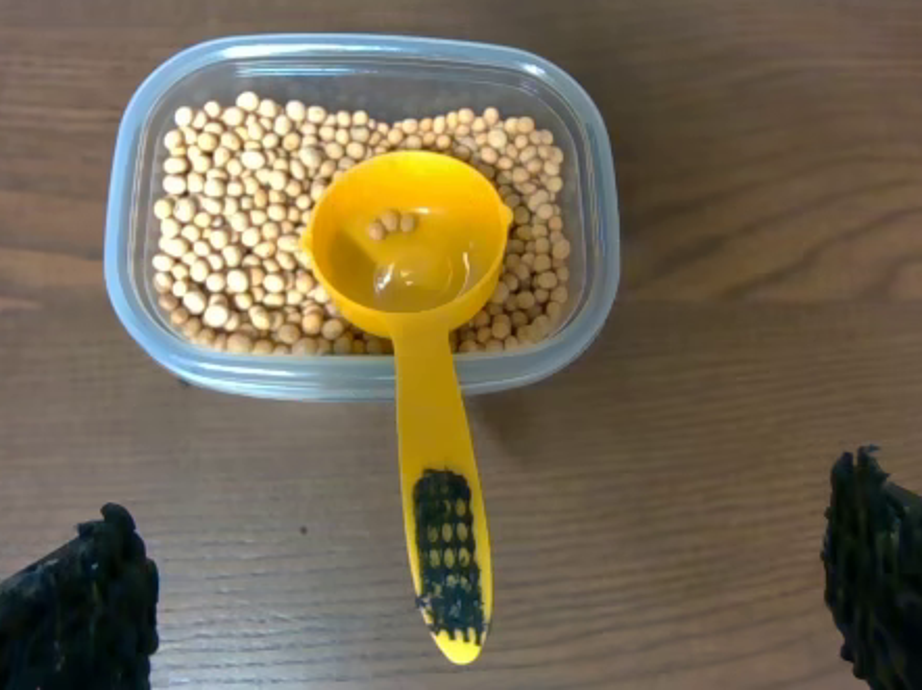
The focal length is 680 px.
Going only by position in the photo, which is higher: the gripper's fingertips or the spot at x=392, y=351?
The spot at x=392, y=351
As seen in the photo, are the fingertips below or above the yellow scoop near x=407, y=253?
Below
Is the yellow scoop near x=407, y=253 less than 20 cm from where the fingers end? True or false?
True
